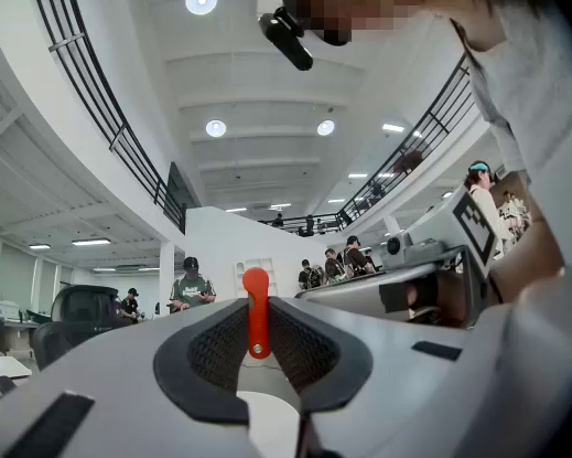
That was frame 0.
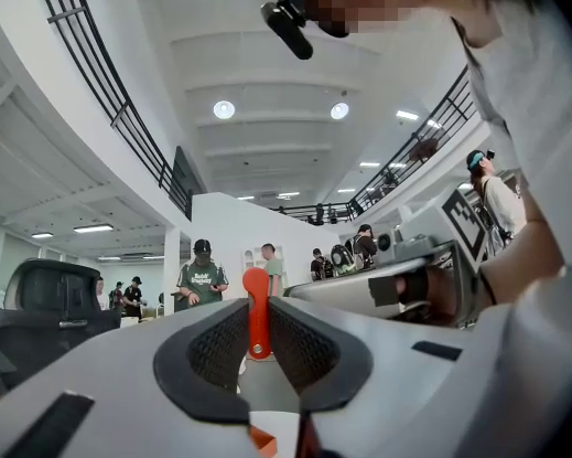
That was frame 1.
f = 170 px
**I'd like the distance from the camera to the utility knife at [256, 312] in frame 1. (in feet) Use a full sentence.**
The camera is separated from the utility knife at [256, 312] in frame 1 by 0.3 feet.

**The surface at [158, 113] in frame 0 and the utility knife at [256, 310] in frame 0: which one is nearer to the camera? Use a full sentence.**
When the surface at [158, 113] in frame 0 and the utility knife at [256, 310] in frame 0 are compared by distance to the camera, the closer is the utility knife at [256, 310] in frame 0.

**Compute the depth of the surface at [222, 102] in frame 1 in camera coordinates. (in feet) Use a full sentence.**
Looking through the camera, the surface at [222, 102] in frame 1 is about 9.7 feet away.

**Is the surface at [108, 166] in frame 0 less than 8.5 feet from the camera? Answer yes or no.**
yes

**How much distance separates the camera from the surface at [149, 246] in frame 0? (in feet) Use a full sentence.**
From the look of it, the surface at [149, 246] in frame 0 is 10.3 feet from the camera.

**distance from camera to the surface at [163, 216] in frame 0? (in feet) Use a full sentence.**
The depth of the surface at [163, 216] in frame 0 is 8.9 feet.

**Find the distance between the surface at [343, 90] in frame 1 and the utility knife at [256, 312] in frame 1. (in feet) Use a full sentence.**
In the real scene, the surface at [343, 90] in frame 1 and the utility knife at [256, 312] in frame 1 are separated by 18.9 feet, point to point.

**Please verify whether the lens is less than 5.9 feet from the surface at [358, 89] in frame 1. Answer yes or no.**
no

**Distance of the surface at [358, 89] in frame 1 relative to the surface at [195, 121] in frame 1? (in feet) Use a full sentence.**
The surface at [195, 121] in frame 1 and the surface at [358, 89] in frame 1 sit about 15.8 feet from each other.

